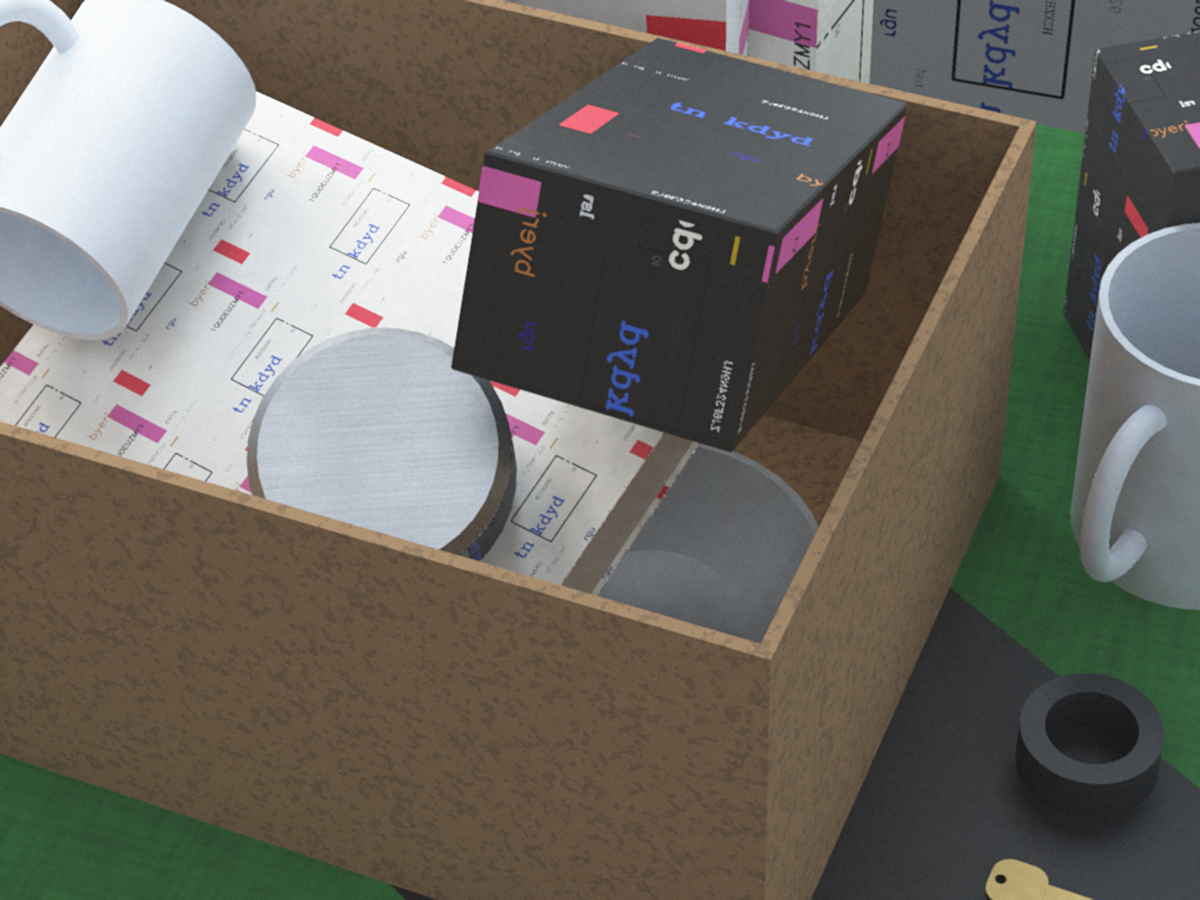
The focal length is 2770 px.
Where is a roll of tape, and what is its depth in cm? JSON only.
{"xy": [1086, 780], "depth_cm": 92.9}
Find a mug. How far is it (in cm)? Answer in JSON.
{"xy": [1144, 424], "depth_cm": 94.2}
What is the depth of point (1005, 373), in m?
1.013
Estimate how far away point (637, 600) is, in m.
1.009
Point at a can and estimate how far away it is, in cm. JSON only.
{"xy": [387, 441], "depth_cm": 88.0}
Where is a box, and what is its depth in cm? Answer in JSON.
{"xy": [676, 239], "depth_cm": 80.2}
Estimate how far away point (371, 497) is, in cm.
87.5
